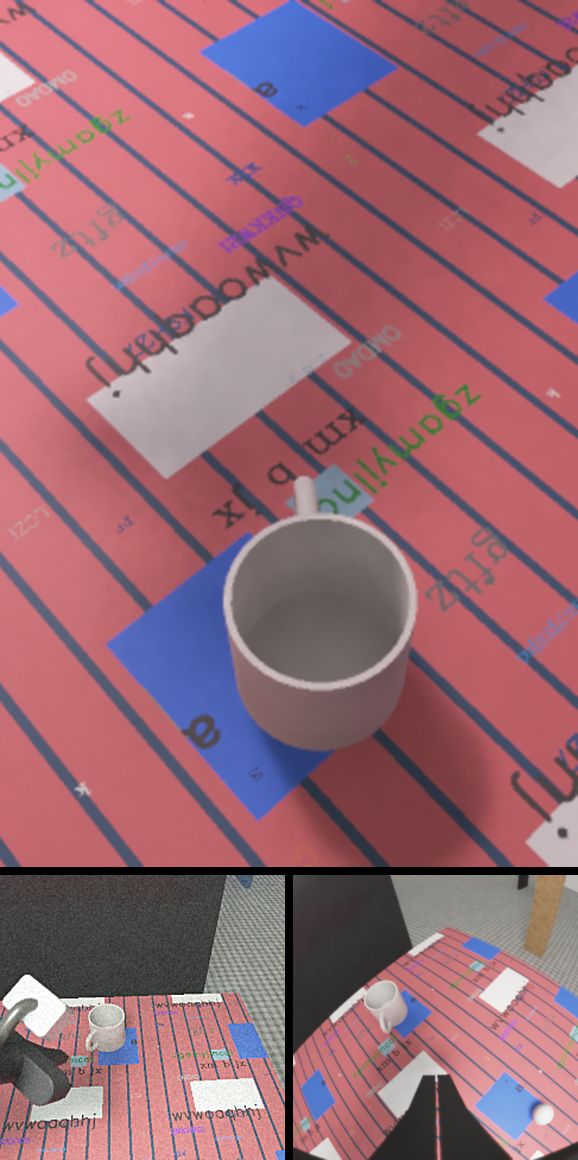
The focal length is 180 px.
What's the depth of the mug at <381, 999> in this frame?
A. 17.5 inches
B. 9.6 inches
A. 17.5 inches
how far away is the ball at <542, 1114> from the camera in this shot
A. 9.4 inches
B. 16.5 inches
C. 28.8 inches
A. 9.4 inches
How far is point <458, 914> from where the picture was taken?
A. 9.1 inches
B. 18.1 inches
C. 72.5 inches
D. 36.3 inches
C. 72.5 inches
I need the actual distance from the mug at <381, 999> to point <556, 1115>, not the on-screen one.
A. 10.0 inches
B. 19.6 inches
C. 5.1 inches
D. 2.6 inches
B. 19.6 inches
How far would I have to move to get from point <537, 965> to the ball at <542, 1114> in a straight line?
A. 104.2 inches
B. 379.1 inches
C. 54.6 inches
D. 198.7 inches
C. 54.6 inches
